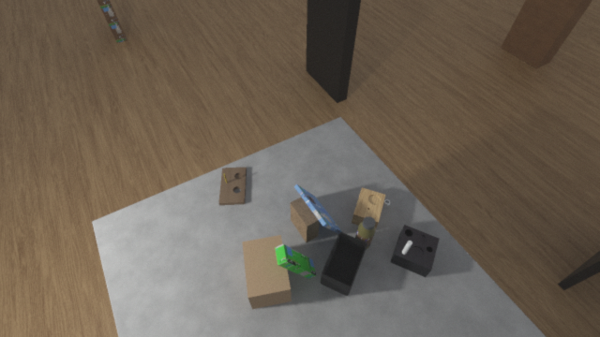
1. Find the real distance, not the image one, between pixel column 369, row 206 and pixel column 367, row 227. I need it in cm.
12.1 cm
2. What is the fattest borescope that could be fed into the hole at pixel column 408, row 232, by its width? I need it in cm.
2.1 cm
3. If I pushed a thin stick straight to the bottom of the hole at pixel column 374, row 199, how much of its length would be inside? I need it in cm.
0.5 cm
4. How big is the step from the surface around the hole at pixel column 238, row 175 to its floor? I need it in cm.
0.8 cm
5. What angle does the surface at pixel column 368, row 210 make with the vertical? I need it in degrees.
89°
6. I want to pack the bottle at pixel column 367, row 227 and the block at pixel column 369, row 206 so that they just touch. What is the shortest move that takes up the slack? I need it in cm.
2.5 cm
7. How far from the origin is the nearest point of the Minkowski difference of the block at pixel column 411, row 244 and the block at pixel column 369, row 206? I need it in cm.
6.4 cm
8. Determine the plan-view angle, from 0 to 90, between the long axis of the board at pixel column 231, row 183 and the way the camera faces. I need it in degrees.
4°
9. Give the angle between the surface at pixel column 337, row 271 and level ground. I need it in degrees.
0°
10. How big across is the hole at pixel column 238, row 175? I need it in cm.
2.6 cm
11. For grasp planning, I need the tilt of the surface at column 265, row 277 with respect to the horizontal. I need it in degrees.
0°
